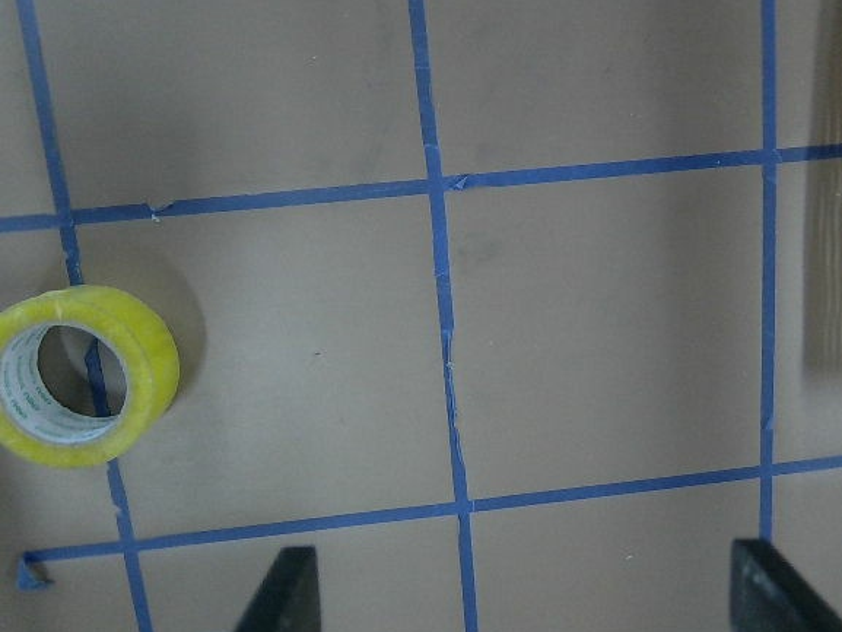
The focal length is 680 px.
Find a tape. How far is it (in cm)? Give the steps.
Location: (40, 429)
Opposite edges: (89, 286), (89, 464)
Apparent span = 464 - 286 = 178 px
Real span ~ 11.3 cm
Distance from the camera = focal length * real span / apparent span = 680 * 11.3 / 178 = 43.2 cm
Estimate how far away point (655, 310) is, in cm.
49.1
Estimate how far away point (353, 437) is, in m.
0.490
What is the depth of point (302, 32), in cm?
43.4
